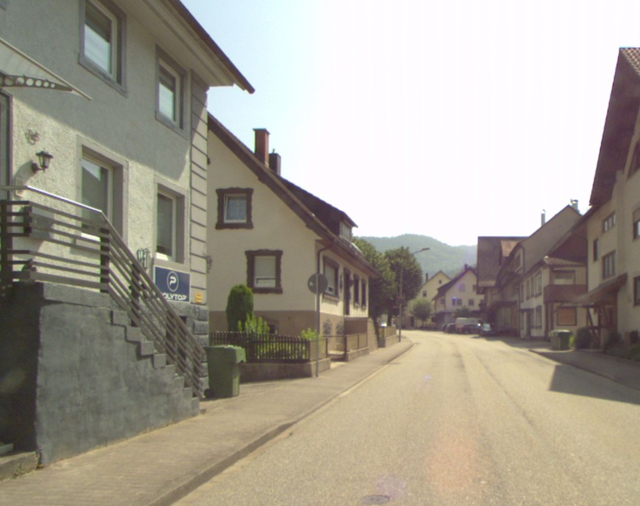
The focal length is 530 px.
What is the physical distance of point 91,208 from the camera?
9598 millimetres

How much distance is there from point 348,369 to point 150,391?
11004mm

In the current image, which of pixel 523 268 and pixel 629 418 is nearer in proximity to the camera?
pixel 629 418

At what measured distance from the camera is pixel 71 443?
6281mm

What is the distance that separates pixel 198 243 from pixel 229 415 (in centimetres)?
398

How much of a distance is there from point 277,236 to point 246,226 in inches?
47.8

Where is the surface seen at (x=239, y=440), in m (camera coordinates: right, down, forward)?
(-1.06, 2.64, 7.57)

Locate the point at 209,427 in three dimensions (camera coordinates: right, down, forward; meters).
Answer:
(-1.65, 2.77, 8.67)

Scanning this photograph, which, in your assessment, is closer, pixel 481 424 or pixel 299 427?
pixel 481 424

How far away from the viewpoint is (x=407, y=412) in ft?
31.3

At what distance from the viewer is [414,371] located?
57.0 feet

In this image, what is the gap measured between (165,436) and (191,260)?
15.1 feet

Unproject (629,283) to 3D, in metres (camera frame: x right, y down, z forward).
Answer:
(13.44, 1.16, 20.50)

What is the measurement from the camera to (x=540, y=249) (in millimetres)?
50308

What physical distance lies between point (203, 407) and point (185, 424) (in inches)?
93.8

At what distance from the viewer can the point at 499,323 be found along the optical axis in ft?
206

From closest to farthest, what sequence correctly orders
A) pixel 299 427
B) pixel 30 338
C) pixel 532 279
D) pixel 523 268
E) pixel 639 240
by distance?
pixel 30 338
pixel 299 427
pixel 639 240
pixel 532 279
pixel 523 268

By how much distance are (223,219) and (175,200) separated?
34.0 ft

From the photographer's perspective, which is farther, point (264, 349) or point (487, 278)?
point (487, 278)

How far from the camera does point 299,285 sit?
20.7m

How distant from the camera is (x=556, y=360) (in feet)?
66.5

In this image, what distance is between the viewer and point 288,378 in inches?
597

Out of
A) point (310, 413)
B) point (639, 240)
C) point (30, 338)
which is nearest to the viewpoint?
point (30, 338)
